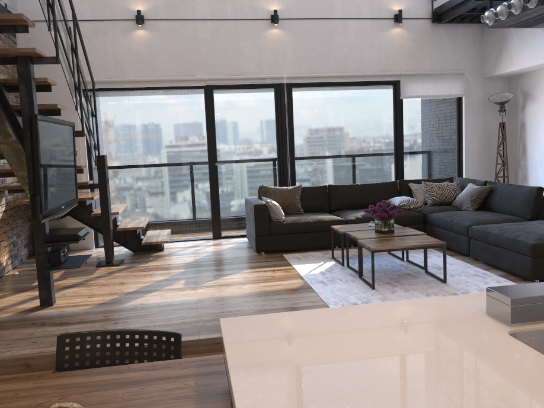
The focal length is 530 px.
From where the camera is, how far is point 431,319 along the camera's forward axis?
5.02 ft

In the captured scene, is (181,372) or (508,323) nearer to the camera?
(508,323)

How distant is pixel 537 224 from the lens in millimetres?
4960

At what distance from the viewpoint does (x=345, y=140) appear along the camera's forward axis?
7298 millimetres

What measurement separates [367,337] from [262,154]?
583 centimetres

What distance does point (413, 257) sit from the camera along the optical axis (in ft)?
17.8

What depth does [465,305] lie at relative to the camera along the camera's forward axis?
5.37 feet

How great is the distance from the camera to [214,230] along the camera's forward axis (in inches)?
280

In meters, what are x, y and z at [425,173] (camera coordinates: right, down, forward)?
(2.21, -0.44, 7.53)

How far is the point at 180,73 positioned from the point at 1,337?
4.14 meters

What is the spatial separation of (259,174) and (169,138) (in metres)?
1.28

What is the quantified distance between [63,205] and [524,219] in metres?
4.45

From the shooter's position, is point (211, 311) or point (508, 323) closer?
point (508, 323)

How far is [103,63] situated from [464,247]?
4.81 m

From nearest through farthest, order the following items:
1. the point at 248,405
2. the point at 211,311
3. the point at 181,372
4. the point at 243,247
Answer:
the point at 248,405, the point at 181,372, the point at 211,311, the point at 243,247

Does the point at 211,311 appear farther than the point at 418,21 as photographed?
No

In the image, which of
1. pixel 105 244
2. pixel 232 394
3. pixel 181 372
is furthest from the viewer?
pixel 105 244

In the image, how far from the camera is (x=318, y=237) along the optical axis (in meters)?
6.02

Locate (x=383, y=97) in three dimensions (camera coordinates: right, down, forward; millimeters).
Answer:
(1551, -1489, 7315)

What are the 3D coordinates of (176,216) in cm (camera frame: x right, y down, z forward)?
(-127, 17, 703)

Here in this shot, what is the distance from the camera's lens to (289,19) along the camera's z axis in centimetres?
692

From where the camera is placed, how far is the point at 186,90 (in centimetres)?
687

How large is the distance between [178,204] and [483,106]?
14.8 ft
